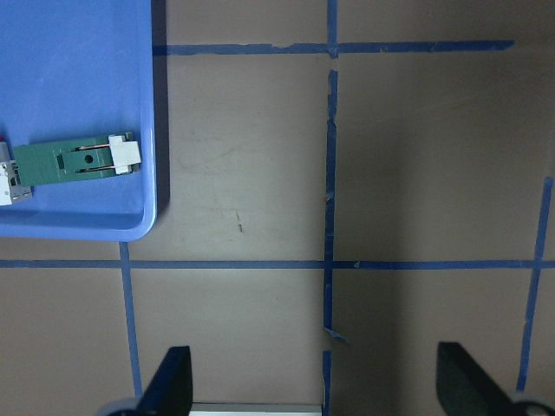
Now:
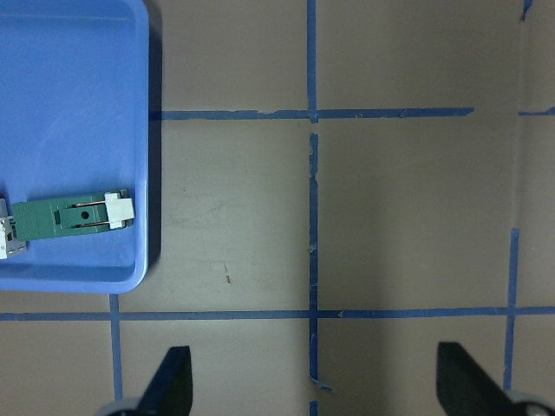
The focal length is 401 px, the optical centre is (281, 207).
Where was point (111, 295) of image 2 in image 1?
[121, 243]
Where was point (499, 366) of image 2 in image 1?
[520, 319]
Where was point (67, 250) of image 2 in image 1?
[73, 197]
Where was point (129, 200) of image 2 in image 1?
[135, 143]
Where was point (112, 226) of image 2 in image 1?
[118, 171]
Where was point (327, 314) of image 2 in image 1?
[342, 264]
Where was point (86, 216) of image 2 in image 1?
[90, 160]
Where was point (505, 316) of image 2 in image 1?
[530, 269]
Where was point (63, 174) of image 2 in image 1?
[65, 116]
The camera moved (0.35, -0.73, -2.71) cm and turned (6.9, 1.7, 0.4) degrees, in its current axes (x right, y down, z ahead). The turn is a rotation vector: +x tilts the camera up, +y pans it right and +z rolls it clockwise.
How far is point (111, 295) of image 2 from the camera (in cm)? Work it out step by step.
In image 1: (121, 243)
Lens distortion: small
With the camera's turn undone = (121, 243) rotated by (-6.9, -1.7, -0.4) degrees = (104, 294)
Disparity in x = 104 - 111 = -7 px, too small to triangulate
Depth by eye ≈ 48.3 cm
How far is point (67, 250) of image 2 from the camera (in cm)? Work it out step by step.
In image 1: (73, 197)
Lens distortion: small
With the camera's turn undone = (73, 197) rotated by (-6.9, -1.7, -0.4) degrees = (57, 247)
Disparity in x = 57 - 67 = -10 px
Pixels from centre = 57 - 281 = -224 px
Depth = (focal length * move right - pixels from centre * move ahead) / disparity = (401 * 0.35 - (-224) * (-2.71)) / (-10) = (140.35 - 607.04) / (-10) = -466.69 / (-10) = 46.7 cm
